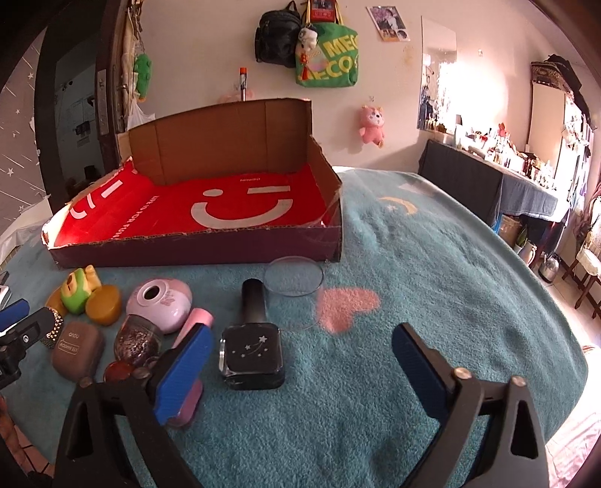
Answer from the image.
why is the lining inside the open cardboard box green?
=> It isn't green, the inside of the box is red.
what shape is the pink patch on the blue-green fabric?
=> It's shaped like a heart.
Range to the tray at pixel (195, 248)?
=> 6.8 in.
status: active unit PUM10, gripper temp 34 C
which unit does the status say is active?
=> Unit PUM10
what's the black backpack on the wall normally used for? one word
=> Carrying
